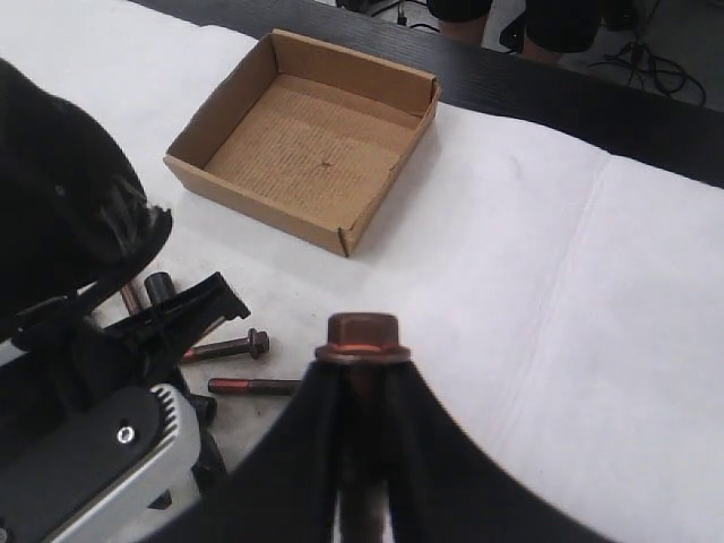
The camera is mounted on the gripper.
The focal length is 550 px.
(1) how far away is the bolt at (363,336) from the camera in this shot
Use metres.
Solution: About 0.113 metres.
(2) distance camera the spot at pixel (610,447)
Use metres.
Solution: About 0.324 metres.
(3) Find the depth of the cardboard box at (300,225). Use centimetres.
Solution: About 38.9 centimetres.
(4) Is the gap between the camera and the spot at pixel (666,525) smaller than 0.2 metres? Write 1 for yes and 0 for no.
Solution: 0
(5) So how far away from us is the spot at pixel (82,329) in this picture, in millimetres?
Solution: About 219 millimetres.
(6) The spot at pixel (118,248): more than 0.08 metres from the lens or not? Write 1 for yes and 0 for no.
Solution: 1
